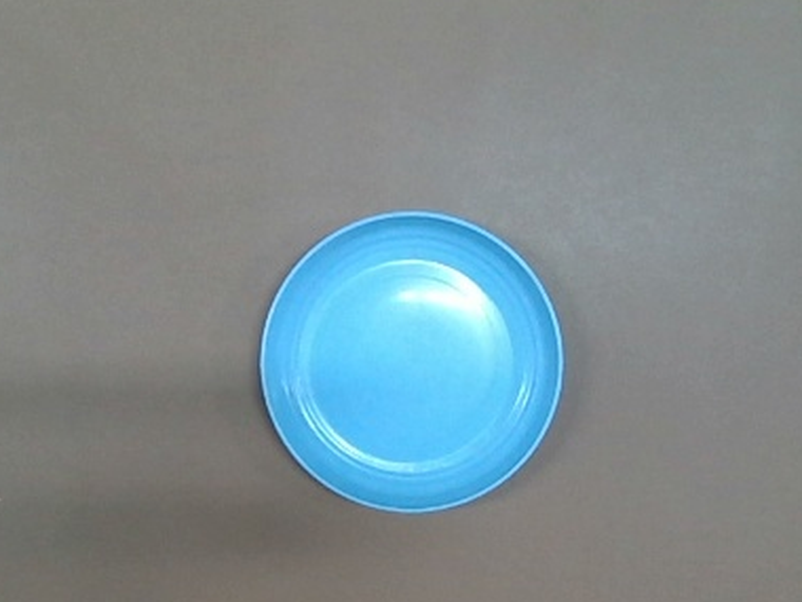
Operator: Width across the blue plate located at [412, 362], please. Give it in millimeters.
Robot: ~198 mm
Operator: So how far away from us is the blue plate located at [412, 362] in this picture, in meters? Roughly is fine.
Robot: ~0.55 m
